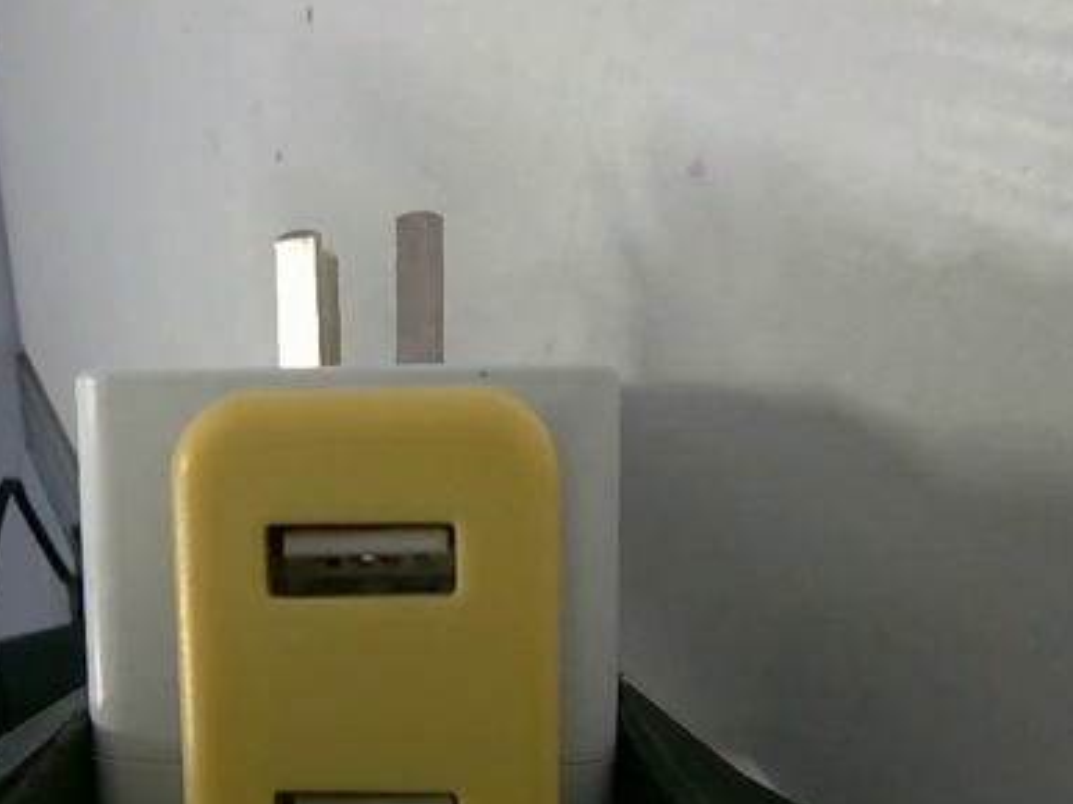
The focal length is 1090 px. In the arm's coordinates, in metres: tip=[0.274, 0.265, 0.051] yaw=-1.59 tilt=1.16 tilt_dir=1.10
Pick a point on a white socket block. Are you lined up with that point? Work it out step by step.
White socket block: pixel (137, 414)
Where the gripper would land, going straight down: (622, 625)
Offset right in the picture ≈ 0.006 m (measured parallel to the ground, though from here the point appears left of the landing spot)
Offset up in the picture ≈ 0.045 m
Picture right, in the arm's axes = (cos(yaw), sin(yaw)) = (cos(-1.59), sin(-1.59)) = (-0.019, -1.000)
Picture up, in the arm's axes = (-sin(yaw), cos(yaw)) = (1.000, -0.019)
Move = offset right × picture right + offset up × picture up = 0.006 × (-0.019, -1.000) + 0.045 × (1.000, -0.019) = (0.045, -0.007) m
New position = tip + move = (0.274, 0.265) + (0.045, -0.007) = (0.319, 0.258) m
Distance to move = √(0.045² + (-0.007)²) = 0.046 m
Lined up (within 0.02 m)? 0.046 ≥ 0.02, so no
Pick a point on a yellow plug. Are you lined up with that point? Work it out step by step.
Yellow plug: pixel (364, 530)
Where the gripper would land, going straight down: (622, 625)
Offset right in the picture ≈ 0.031 m (measured parallel to the ground, though from here the point appears left of the landing spot)
Offset up in the picture ≈ 0.040 m
Picture right, in the arm's axes = (cos(yaw), sin(yaw)) = (cos(-1.59), sin(-1.59)) = (-0.019, -1.000)
Picture up, in the arm's axes = (-sin(yaw), cos(yaw)) = (1.000, -0.019)
Move = offset right × picture right + offset up × picture up = 0.031 × (-0.019, -1.000) + 0.040 × (1.000, -0.019) = (0.039, -0.032) m
New position = tip + move = (0.274, 0.265) + (0.039, -0.032) = (0.313, 0.233) m
Distance to move = √(0.039² + (-0.032)²) = 0.050 m
Lined up (within 0.02 m)? 0.050 ≥ 0.02, so no
